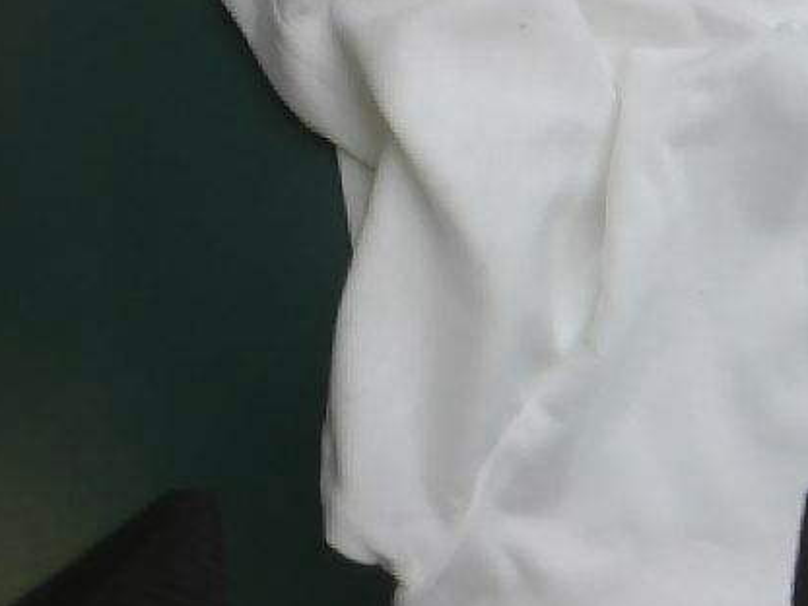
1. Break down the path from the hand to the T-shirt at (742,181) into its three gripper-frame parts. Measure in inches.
3 inches to the right / 0 inches up / 7 inches forward
